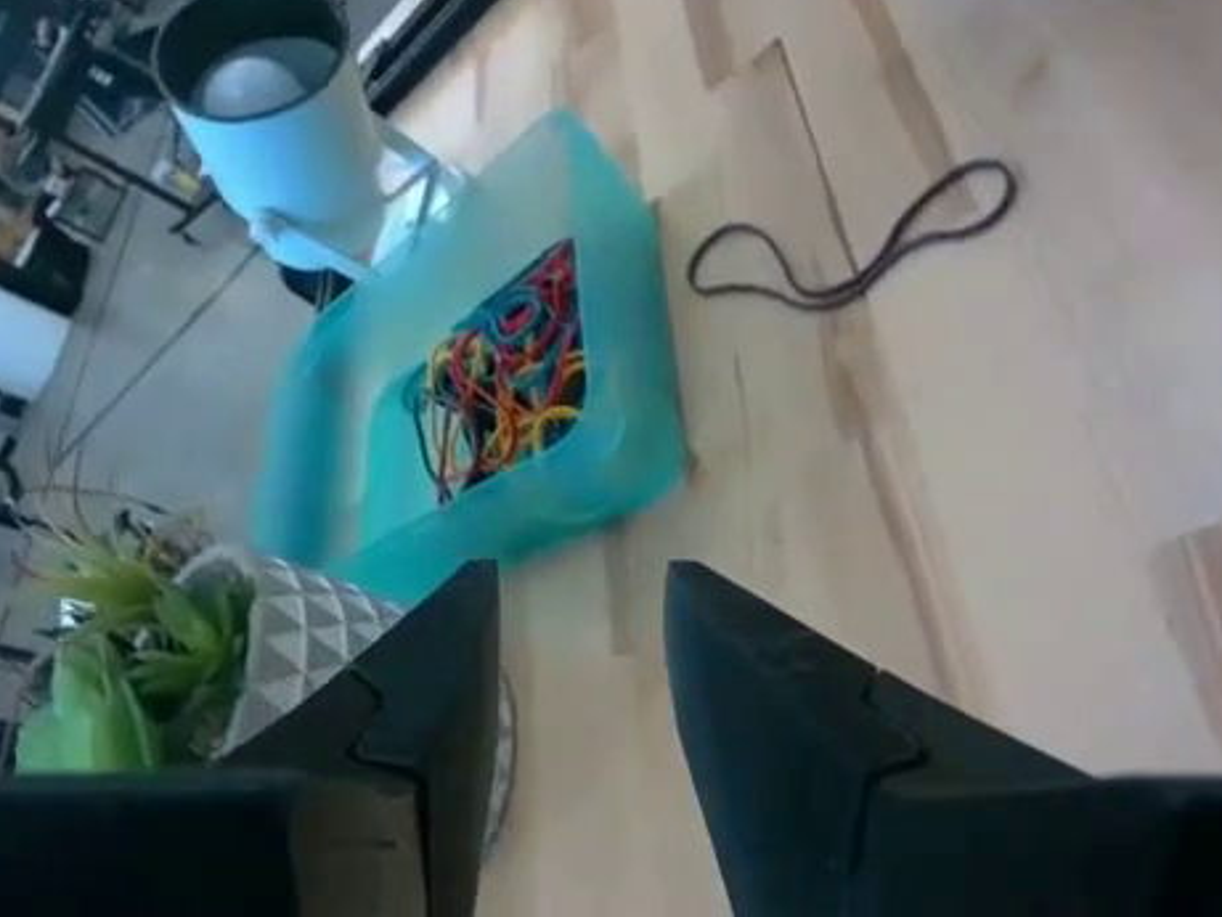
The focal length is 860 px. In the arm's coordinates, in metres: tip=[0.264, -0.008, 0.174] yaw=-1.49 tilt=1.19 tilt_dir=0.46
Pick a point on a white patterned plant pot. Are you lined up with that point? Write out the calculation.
White patterned plant pot: pixel (319, 621)
Spot straight below the gripper: (1042, 853)
Gap right in the picture ≈ -0.184 m
Gap up in the picture ≈ 0.095 m
Picture right, in the arm's axes = (cos(yaw), sin(yaw)) = (cos(-1.49), sin(-1.49)) = (0.081, -0.997)
Picture up, in the arm's axes = (-sin(yaw), cos(yaw)) = (0.997, 0.081)
Move = gap right × picture right + gap up × picture up = -0.184 × (0.081, -0.997) + 0.095 × (0.997, 0.081) = (0.080, 0.191) m
Goal = tip + move = (0.264, -0.008) + (0.080, 0.191) = (0.344, 0.183) m
Length of the move = √(0.080² + 0.191²) = 0.207 m
Lined up (within 0.02 m)? 0.207 ≥ 0.02, so no
